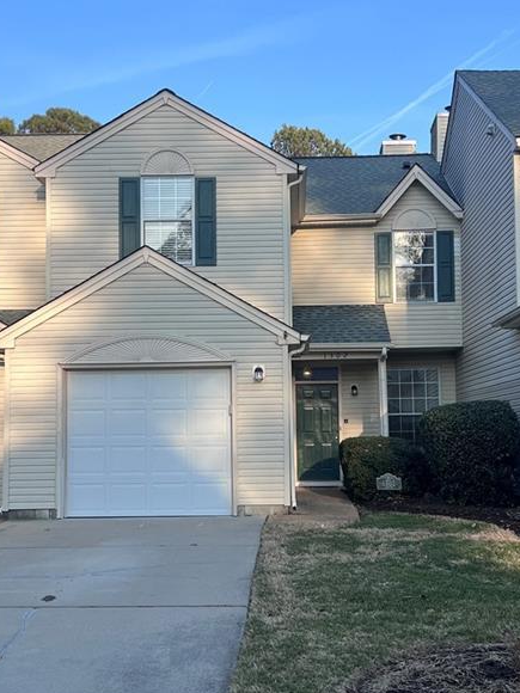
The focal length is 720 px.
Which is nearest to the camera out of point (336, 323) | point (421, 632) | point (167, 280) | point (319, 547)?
point (421, 632)

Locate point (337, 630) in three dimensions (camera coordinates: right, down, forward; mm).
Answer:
(553, 2019, 5052)

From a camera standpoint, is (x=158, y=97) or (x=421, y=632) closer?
(x=421, y=632)

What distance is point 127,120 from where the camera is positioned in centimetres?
1262

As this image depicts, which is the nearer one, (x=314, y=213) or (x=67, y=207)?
(x=67, y=207)

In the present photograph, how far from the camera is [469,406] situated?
1124 centimetres

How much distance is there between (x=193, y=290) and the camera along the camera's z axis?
1084 centimetres

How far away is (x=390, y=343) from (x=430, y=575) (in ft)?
24.8

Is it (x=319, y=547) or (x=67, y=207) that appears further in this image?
(x=67, y=207)

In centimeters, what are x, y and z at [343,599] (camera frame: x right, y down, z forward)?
(69, 209, 588)

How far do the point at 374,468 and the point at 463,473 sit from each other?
5.11 ft

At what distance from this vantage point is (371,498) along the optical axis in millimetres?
11927

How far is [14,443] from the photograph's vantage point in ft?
35.2

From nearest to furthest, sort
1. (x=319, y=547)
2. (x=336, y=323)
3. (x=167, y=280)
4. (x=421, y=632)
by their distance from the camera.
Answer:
(x=421, y=632) < (x=319, y=547) < (x=167, y=280) < (x=336, y=323)

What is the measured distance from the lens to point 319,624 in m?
5.21

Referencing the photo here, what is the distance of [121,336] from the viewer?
10.8 meters

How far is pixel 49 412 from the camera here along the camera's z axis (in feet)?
35.4

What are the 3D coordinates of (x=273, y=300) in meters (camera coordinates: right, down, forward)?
(0.23, -0.79, 12.41)

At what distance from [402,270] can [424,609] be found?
1021 cm

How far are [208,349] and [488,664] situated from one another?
7136 millimetres

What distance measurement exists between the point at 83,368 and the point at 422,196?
317 inches

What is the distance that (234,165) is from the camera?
12.5m

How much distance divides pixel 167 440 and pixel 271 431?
1564 millimetres
